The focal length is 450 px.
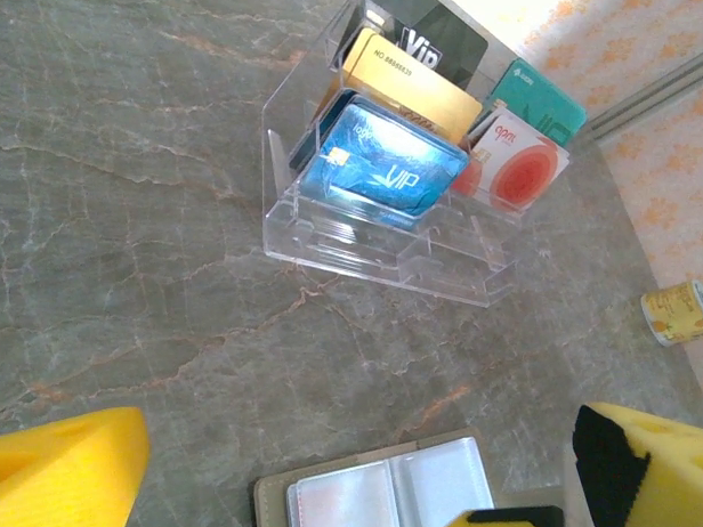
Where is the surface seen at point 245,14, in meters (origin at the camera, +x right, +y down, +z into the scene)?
(-0.073, -0.172, 0.306)

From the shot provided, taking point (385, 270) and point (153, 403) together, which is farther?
point (385, 270)

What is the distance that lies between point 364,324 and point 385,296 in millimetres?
30

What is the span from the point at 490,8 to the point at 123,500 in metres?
0.71

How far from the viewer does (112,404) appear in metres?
0.17

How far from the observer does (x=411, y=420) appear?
0.26 m

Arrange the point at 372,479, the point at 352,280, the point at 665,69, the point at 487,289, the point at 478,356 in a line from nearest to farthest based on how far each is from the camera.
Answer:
the point at 372,479
the point at 352,280
the point at 478,356
the point at 487,289
the point at 665,69

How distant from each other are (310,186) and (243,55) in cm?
12.0

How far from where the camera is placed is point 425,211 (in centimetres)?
27.5

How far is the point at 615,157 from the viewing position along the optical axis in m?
0.83

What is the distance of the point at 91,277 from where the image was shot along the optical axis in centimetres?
17.9

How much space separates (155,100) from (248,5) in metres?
0.13

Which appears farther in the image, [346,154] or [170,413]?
[346,154]

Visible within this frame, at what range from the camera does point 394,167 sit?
24.3cm

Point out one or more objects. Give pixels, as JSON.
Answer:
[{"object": "clear acrylic tray", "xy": [368, 256]}]

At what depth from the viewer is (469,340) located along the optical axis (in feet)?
1.06

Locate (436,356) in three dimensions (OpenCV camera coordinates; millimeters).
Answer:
(55, 61, 293)

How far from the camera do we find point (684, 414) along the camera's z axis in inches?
21.08
